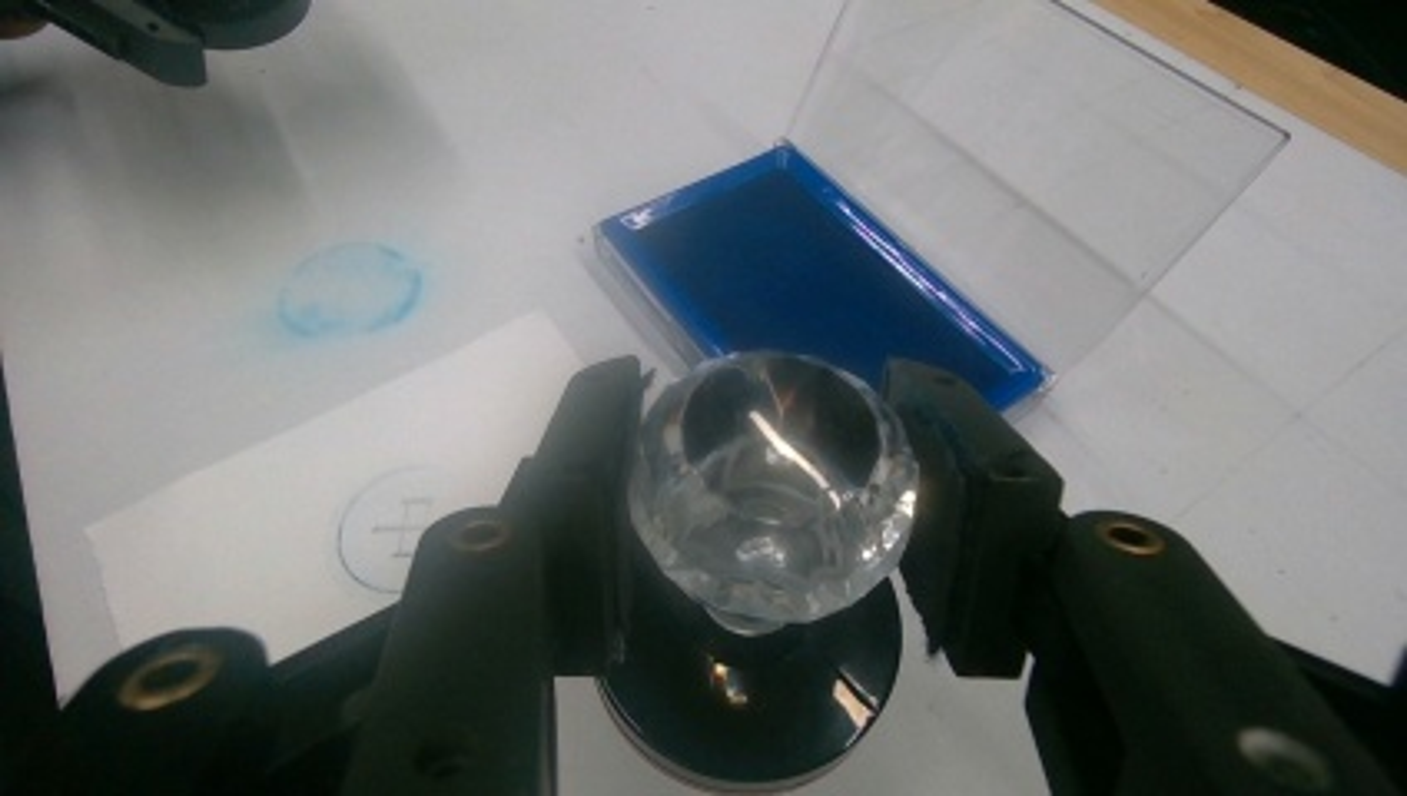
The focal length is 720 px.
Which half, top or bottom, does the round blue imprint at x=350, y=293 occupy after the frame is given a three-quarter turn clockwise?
bottom

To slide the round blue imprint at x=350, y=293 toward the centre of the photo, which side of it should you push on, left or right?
left

